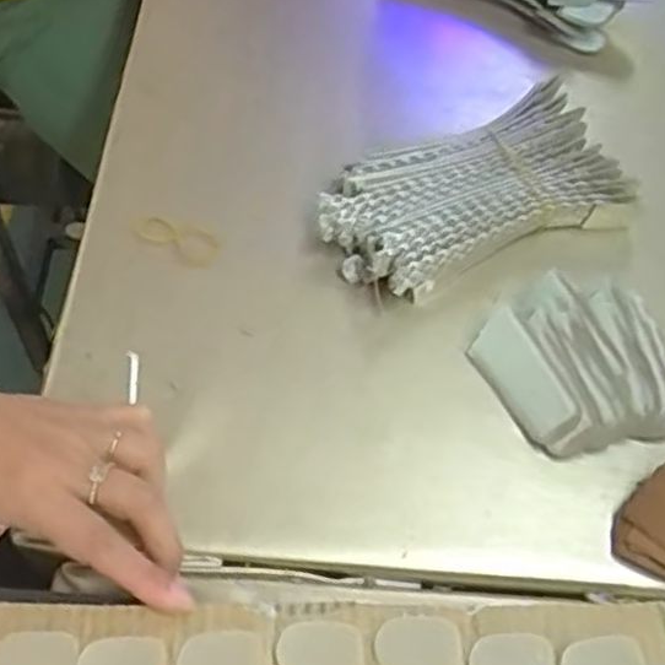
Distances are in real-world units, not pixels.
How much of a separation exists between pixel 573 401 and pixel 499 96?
0.235 metres

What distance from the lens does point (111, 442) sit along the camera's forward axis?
366 millimetres

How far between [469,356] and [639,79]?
0.259 m

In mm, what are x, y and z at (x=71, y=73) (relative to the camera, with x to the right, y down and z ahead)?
(-241, -239, 775)

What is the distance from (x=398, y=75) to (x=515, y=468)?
0.290 m

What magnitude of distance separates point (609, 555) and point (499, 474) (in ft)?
0.201

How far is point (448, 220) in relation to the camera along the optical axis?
1.501 feet

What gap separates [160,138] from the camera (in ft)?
1.765

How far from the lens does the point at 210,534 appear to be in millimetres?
380

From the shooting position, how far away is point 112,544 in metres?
0.340

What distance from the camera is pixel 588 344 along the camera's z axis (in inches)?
16.60

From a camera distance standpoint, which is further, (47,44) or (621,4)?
(47,44)

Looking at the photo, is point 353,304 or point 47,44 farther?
point 47,44

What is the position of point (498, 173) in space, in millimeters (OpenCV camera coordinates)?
(93, -89, 478)

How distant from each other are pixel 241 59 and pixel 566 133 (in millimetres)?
232

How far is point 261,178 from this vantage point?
1.683 ft

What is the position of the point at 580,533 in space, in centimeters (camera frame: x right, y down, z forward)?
(11.7, 9.5, 39.7)

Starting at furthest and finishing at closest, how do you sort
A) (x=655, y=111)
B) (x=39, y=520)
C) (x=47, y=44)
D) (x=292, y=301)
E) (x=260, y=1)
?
1. (x=47, y=44)
2. (x=260, y=1)
3. (x=655, y=111)
4. (x=292, y=301)
5. (x=39, y=520)

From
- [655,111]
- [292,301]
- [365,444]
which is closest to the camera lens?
[365,444]

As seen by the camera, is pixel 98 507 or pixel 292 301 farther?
pixel 292 301

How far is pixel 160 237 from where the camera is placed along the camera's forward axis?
18.55 inches

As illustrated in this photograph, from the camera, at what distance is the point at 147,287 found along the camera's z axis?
1.478 feet

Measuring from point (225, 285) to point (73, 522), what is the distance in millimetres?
166
